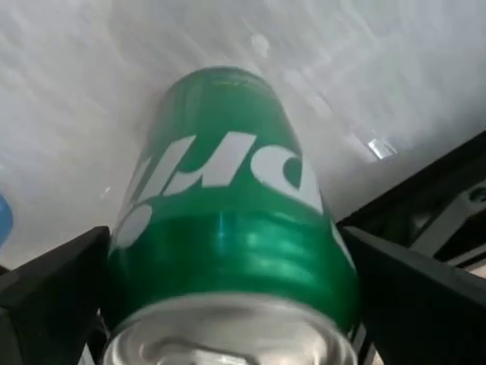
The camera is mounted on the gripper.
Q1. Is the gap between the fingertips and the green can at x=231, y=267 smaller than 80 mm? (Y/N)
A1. Y

